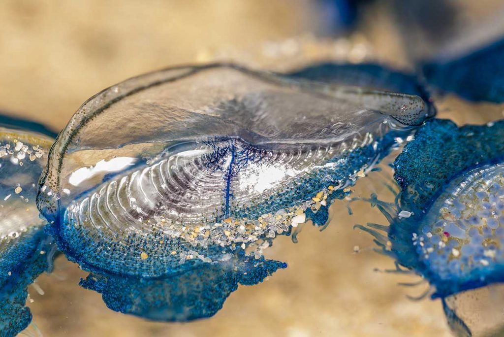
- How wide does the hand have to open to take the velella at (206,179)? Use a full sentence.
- The velella at (206,179) measures 2.4 centimetres across.
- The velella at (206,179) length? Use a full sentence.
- Tip to tip, the velella at (206,179) measures about 4.1 centimetres.
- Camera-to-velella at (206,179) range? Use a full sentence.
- From the lens, the velella at (206,179) is about 5.2 centimetres away.
